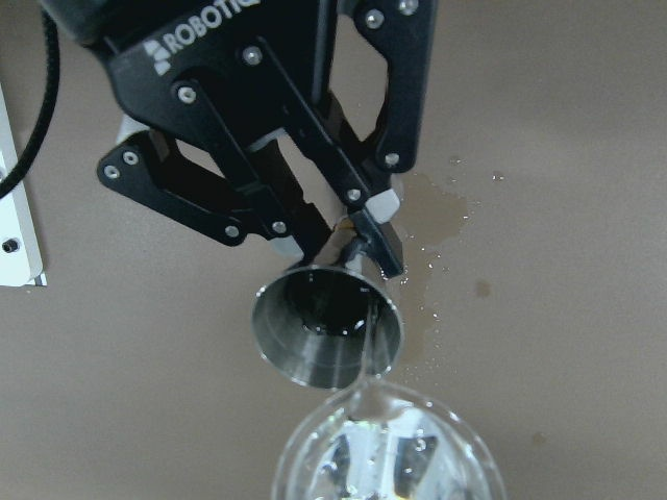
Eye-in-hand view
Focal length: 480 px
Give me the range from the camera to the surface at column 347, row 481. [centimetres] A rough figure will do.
25 centimetres

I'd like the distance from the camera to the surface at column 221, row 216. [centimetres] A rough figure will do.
18 centimetres

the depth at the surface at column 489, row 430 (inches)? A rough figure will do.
16 inches

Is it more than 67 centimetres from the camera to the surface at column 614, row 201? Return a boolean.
false

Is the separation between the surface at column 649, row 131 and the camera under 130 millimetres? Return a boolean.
false

